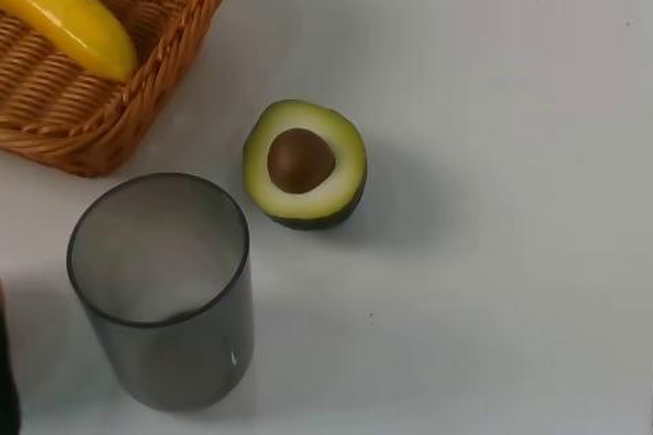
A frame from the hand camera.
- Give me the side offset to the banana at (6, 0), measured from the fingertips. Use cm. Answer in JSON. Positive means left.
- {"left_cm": 18.1}
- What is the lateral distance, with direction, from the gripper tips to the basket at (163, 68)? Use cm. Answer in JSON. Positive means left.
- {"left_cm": 7.7}
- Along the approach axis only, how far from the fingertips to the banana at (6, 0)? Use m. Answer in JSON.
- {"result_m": 0.387}
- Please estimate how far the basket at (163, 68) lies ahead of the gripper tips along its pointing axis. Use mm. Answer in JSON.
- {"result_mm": 308}
